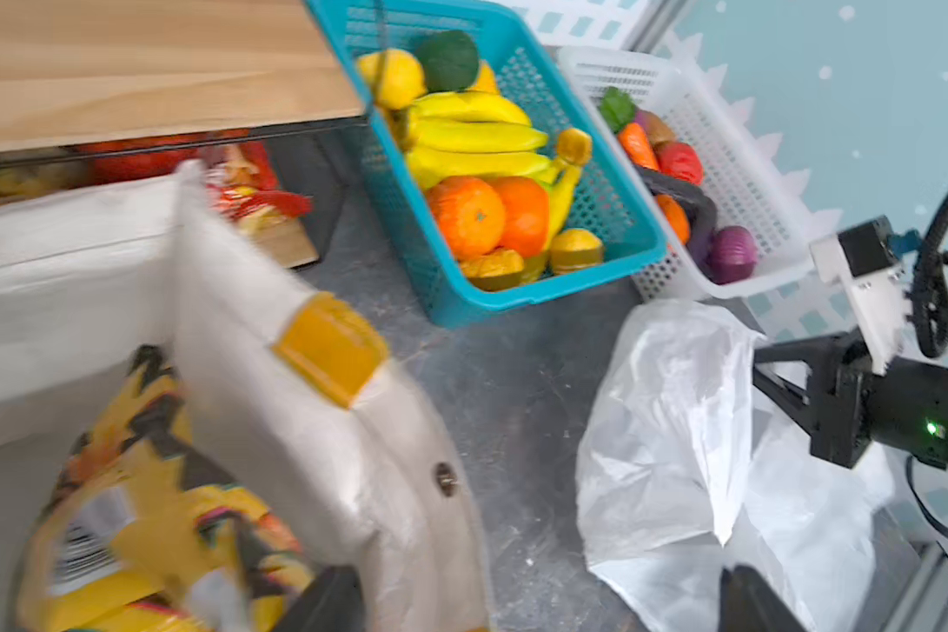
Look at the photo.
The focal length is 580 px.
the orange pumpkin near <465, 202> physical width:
5.6 cm.
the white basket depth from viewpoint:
79.7 cm.
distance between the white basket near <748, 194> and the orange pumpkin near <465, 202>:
47.9 cm.
